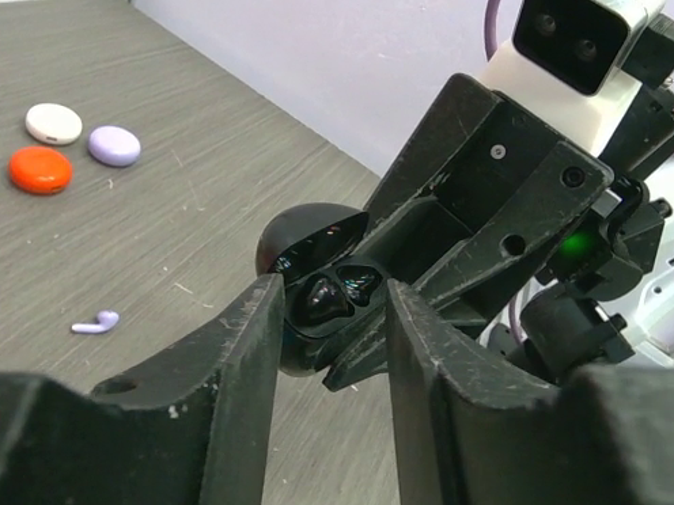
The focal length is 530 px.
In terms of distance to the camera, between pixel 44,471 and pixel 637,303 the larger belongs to pixel 637,303.
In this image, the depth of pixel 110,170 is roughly fifty-two centimetres.
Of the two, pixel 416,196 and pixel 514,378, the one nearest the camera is pixel 514,378.
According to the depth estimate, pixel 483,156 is twenty-two centimetres from the camera.
